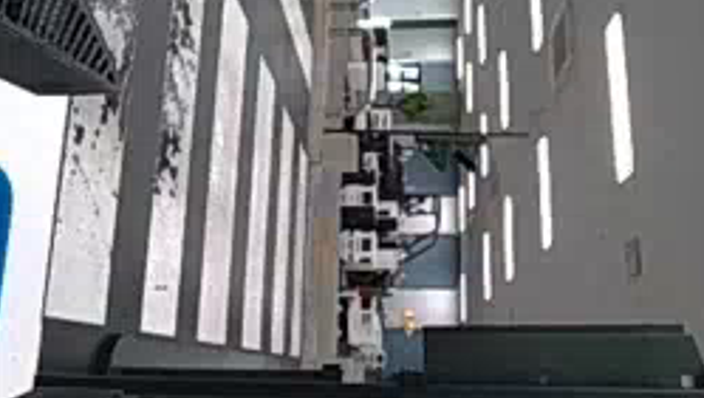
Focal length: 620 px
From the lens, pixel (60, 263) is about 197 cm away.
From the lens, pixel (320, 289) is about 753 cm away.
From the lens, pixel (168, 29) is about 290 cm away.
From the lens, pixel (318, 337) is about 719 cm away.
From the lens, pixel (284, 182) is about 561 cm away.
